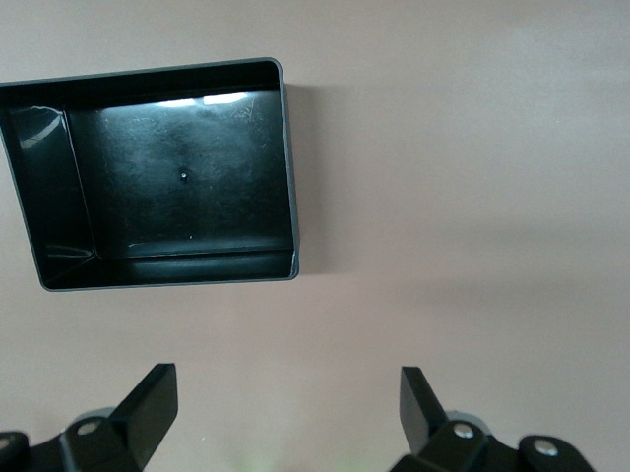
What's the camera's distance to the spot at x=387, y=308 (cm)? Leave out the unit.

55.7

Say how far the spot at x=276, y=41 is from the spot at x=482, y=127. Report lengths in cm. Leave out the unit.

28.6

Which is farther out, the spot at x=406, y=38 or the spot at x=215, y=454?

spot at x=215, y=454

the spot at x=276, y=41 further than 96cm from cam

No.

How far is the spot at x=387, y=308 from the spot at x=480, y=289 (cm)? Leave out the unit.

13.5

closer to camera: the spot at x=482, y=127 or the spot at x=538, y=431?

spot at x=482, y=127

